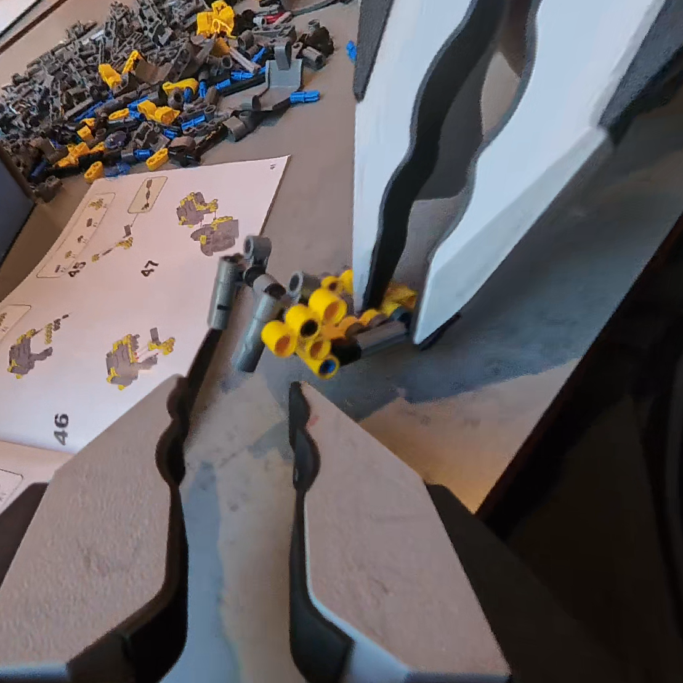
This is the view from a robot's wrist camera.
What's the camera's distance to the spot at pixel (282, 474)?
It's 16.3 cm away.
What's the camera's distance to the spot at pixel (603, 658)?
It's 6.6 cm away.
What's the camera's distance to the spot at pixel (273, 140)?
It's 29.1 cm away.
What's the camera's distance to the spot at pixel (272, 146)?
It's 28.8 cm away.
